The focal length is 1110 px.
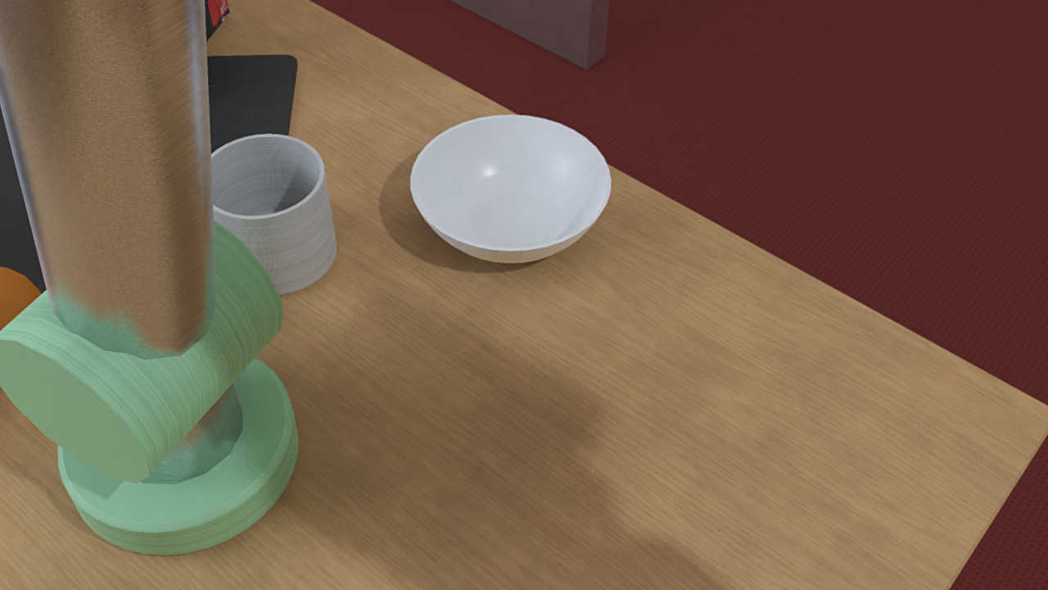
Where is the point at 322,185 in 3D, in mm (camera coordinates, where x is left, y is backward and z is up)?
(142, -781, 77)

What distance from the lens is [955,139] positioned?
6.910ft

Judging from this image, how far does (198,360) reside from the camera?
1.959ft

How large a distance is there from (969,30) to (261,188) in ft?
6.371

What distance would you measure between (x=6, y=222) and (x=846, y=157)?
1.581m

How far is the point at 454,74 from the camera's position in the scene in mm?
2220

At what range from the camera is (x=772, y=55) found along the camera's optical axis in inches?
89.62

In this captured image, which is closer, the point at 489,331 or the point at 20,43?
the point at 20,43

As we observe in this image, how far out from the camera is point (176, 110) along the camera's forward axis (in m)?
0.453

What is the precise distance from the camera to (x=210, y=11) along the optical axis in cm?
101.2

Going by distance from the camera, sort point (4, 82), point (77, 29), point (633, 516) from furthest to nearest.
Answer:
point (633, 516)
point (4, 82)
point (77, 29)

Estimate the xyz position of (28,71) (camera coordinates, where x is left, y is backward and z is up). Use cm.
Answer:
(18.6, -41.6, 8.4)

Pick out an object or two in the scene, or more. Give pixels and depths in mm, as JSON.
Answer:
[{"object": "mug", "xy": [272, 188], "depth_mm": 849}]

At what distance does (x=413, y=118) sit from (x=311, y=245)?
0.204 m

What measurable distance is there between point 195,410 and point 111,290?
10.8 cm

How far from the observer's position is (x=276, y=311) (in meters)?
0.644

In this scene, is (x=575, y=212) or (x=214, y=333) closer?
(x=214, y=333)

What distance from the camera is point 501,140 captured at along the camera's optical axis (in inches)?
34.96
